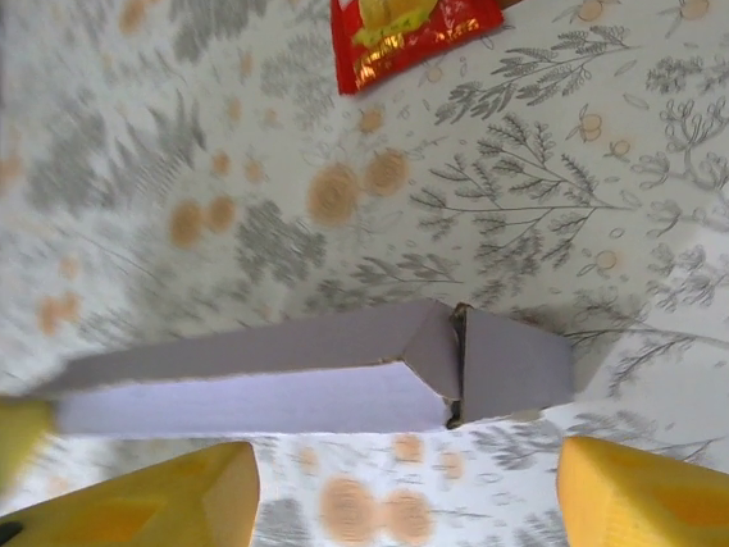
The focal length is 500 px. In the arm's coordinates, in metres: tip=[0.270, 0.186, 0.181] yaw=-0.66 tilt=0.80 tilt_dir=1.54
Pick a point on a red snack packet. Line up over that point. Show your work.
Red snack packet: at (405, 13)
Spot straight below the gripper: (591, 402)
Error right in the picture: about -0.080 m
Error up in the picture: about 0.223 m
Picture right, in the arm's axes = (cos(yaw), sin(yaw)) = (cos(-0.66), sin(-0.66)) = (0.790, -0.613)
Picture up, in the arm's axes = (-sin(yaw), cos(yaw)) = (0.613, 0.790)
Move = error right * picture right + error up * picture up = -0.080 * (0.790, -0.613) + 0.223 * (0.613, 0.790) = (0.073, 0.225) m
Target = tip + move = (0.270, 0.186) + (0.073, 0.225) = (0.343, 0.411) m
Length of the move = sqrt(0.073^2 + 0.225^2) = 0.237 m
Already lined up (within 0.02 m)? 0.237 >= 0.02, so no
